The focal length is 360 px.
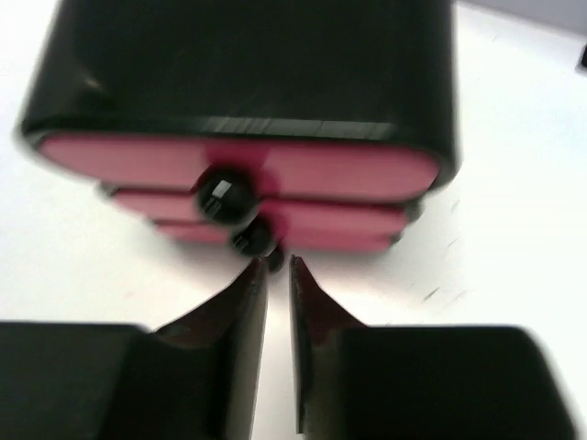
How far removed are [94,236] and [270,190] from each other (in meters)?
0.231

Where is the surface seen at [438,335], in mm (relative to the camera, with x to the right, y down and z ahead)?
(14, 10, 34)

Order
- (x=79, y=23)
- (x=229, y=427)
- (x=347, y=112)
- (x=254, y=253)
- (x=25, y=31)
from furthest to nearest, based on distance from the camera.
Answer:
(x=25, y=31) > (x=254, y=253) > (x=79, y=23) > (x=347, y=112) > (x=229, y=427)

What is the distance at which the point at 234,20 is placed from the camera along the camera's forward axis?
146mm

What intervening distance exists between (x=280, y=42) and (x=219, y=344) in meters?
0.121

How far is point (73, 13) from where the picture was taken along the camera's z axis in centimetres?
16.0

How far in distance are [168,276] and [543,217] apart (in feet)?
1.046

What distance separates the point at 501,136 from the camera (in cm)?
31.7

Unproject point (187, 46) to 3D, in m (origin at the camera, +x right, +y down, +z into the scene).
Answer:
(-0.043, -0.072, 0.144)

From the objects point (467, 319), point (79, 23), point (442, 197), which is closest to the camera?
point (79, 23)

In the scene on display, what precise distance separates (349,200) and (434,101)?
0.200 ft

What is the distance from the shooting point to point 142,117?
0.135 m

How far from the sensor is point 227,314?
0.284 ft

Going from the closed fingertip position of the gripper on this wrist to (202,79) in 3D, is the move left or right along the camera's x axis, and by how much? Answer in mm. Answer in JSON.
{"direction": "left", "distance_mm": 29}

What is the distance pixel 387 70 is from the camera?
0.438 ft

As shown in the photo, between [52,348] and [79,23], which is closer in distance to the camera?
[52,348]

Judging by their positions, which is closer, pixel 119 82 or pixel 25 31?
pixel 119 82

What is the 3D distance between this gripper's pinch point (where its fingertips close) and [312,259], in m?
0.154

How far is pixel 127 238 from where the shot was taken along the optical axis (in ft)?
1.054

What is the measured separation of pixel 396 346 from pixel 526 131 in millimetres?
358

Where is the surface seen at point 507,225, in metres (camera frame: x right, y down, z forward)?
(0.177, 0.000, 0.295)

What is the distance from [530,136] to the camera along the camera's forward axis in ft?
1.032

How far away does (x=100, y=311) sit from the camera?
1.001ft

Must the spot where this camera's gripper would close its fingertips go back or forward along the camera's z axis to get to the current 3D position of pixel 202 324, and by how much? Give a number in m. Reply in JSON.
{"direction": "back", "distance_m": 0.070}

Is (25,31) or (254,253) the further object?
(25,31)

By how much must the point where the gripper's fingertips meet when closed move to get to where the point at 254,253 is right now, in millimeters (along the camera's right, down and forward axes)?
(-16, -1, 58)

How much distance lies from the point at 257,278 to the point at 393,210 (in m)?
0.098
